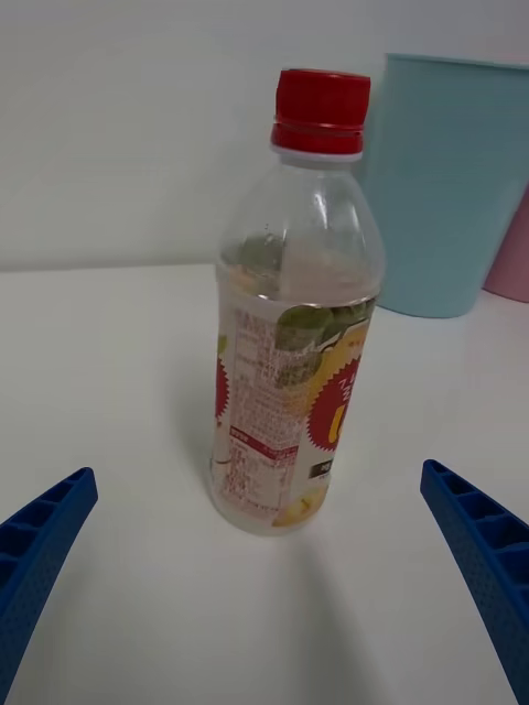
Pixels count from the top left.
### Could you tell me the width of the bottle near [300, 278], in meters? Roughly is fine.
0.06

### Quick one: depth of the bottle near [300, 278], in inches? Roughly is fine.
6

